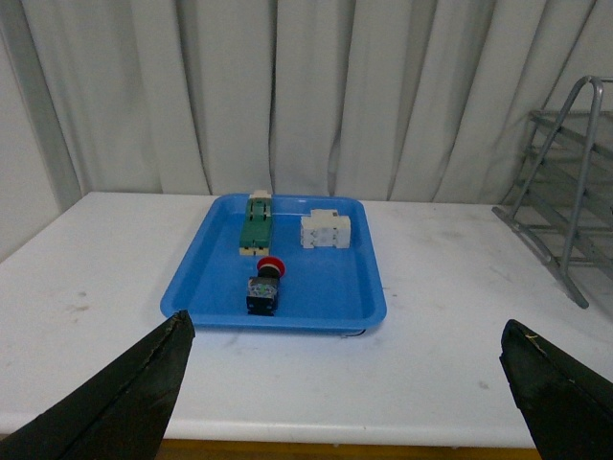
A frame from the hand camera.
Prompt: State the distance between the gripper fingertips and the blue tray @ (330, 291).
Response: 0.416 m

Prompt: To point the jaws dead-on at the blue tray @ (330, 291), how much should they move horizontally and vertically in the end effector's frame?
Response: 0.025 m right and 0.253 m down

